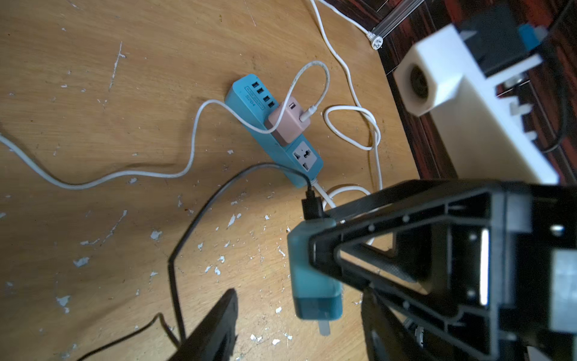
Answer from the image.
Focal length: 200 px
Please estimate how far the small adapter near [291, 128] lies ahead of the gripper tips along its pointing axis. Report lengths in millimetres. 182 millimetres
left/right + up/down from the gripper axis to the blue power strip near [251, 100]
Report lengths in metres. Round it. left 0.06 metres, up 0.06 metres
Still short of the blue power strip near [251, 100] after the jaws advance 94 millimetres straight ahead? yes
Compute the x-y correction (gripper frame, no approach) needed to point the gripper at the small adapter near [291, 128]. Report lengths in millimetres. left 4 millimetres, up 33 millimetres
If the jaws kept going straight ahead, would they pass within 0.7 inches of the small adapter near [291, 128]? no
